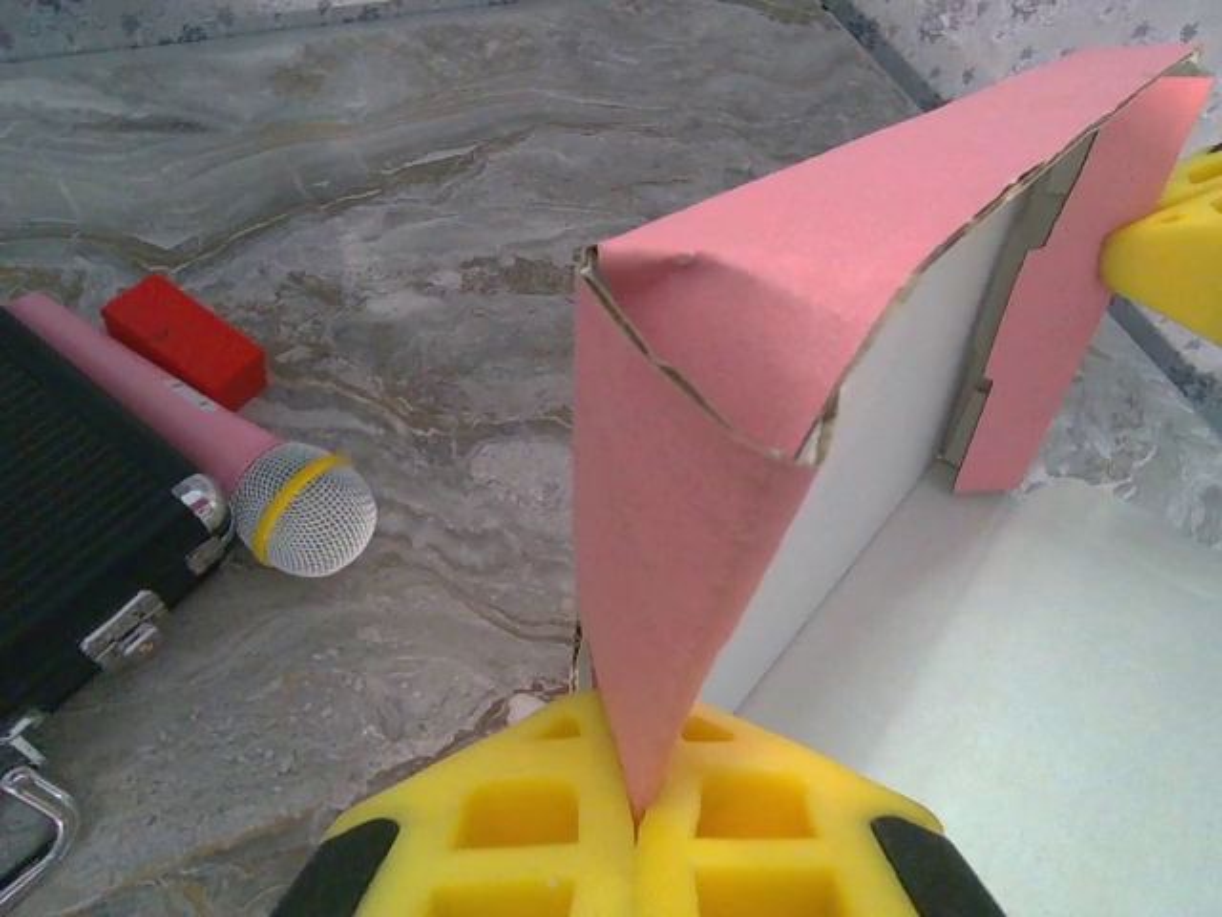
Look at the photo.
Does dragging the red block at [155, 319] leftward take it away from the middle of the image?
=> yes
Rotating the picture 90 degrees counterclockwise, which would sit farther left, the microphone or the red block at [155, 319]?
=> the red block
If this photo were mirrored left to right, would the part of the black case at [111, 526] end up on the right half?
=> yes
